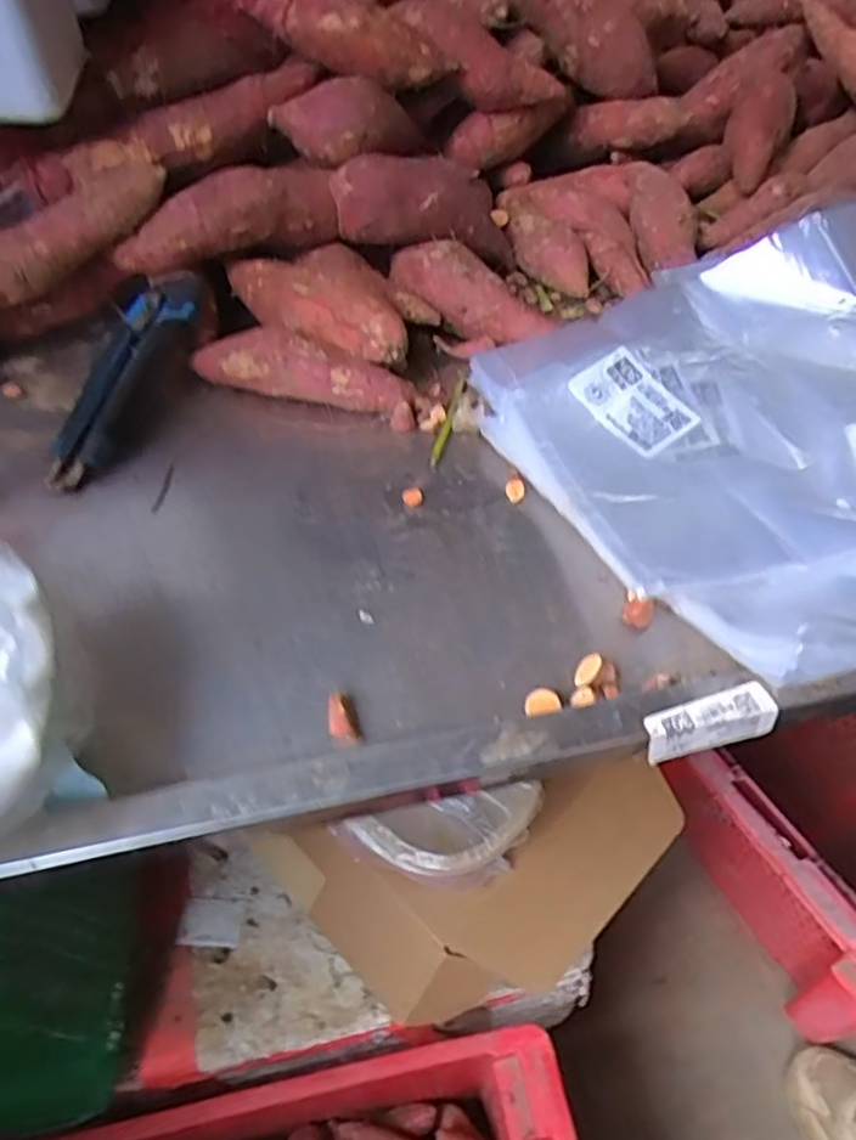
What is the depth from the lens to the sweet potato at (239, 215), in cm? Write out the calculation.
Edges: (114, 251), (336, 207)
Actual size parallel to the image plane ≈ 14.4 cm
Size in pixels = sqrt((336 - 114)^2 + (251 - 207)^2) = 226 px
Focal length ≈ 750 px
Depth = focal length * actual size / size in pixels = 750 * 14.4 / 226 = 47.8 cm
